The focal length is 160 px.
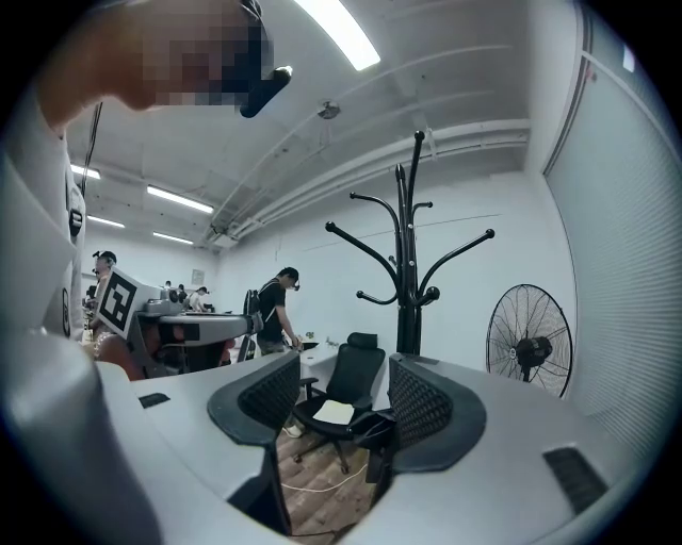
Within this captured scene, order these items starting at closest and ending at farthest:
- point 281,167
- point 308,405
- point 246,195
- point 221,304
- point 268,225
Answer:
point 308,405 → point 281,167 → point 246,195 → point 268,225 → point 221,304

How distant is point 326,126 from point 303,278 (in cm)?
216.5

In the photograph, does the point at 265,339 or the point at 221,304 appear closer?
the point at 265,339

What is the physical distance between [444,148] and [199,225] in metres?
5.925

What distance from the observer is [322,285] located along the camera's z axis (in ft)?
7.107

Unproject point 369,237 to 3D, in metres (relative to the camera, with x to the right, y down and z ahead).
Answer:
(0.334, -0.418, 1.878)

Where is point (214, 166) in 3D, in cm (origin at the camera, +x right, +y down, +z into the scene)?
(-232.2, -195.4, 217.3)

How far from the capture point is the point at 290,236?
9.214 ft

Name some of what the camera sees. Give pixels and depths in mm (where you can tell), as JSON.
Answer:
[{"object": "black office chair", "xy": [343, 386], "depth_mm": 1343}, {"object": "pedestal fan", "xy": [530, 351]}, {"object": "white wall", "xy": [458, 308], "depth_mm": 1219}]

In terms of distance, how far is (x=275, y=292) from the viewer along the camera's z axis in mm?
1495

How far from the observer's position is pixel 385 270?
1696 millimetres

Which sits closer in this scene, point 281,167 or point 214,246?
point 281,167

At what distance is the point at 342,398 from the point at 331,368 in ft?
1.396

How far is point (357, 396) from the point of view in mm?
1213

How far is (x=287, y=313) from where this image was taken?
2.511 meters

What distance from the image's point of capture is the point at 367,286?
178.6cm

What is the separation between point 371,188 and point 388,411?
223.5cm

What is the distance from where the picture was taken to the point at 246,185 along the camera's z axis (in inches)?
105.40
